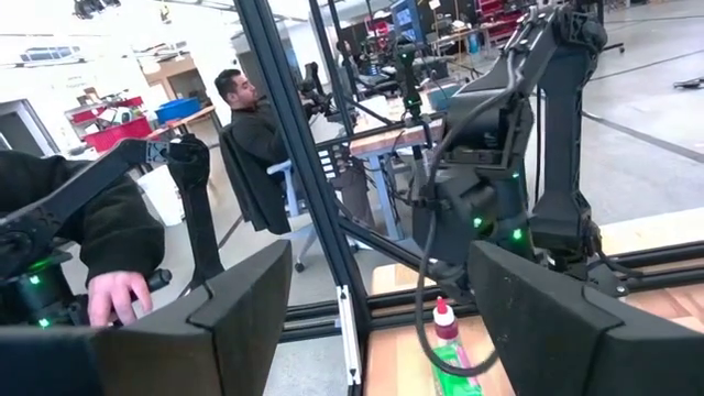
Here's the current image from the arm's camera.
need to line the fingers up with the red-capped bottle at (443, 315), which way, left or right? right
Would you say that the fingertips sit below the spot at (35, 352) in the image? no
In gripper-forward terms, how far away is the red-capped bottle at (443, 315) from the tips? 31.6 cm
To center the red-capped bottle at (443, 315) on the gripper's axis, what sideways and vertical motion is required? 12.0 cm to the right and 27.9 cm down
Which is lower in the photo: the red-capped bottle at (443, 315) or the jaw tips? the red-capped bottle at (443, 315)
